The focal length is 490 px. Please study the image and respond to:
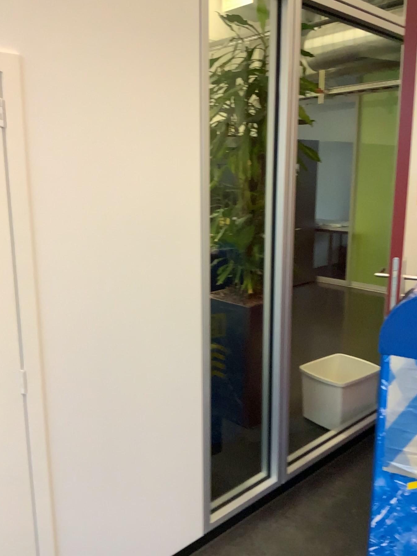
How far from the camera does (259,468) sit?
2.43m

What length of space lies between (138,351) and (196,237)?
42 cm

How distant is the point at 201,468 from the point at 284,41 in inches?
64.9

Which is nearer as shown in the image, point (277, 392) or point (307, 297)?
point (277, 392)

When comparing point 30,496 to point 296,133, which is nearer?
point 30,496

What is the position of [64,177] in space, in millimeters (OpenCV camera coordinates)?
(-387, -270, 1326)

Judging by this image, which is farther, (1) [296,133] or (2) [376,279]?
(2) [376,279]

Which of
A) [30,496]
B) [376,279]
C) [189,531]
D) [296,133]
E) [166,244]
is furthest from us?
[376,279]

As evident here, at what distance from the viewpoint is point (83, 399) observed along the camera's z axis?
1.47 meters

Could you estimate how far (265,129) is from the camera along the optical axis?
1.99m

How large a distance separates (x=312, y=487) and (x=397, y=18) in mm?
2169

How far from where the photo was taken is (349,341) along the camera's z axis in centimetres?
287

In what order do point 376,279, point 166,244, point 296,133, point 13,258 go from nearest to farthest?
point 13,258
point 166,244
point 296,133
point 376,279

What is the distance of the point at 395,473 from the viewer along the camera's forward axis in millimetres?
1716

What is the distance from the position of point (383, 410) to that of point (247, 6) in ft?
6.47

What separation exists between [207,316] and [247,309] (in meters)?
0.65

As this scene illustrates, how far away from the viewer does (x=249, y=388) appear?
2.73 metres

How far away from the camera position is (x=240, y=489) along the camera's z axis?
2145 mm

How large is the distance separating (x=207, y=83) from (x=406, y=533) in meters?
1.76

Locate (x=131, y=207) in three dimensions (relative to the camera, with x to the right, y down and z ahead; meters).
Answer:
(-0.23, -0.21, 1.48)

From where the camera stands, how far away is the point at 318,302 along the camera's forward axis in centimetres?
272

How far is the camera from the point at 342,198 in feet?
8.81

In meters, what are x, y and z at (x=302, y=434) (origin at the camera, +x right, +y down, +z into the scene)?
(0.51, 0.85, 2.69)
